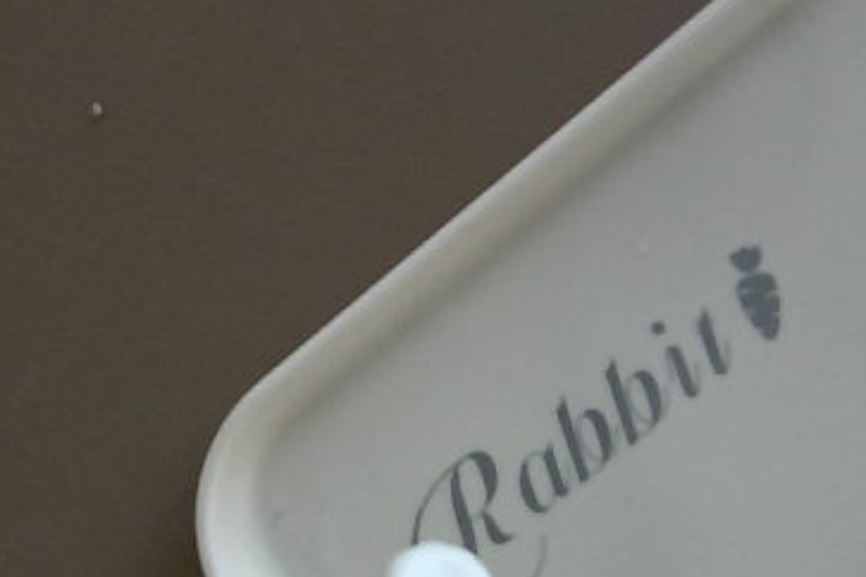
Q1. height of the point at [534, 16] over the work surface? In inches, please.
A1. About 0 inches

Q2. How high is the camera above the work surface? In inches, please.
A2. About 8 inches

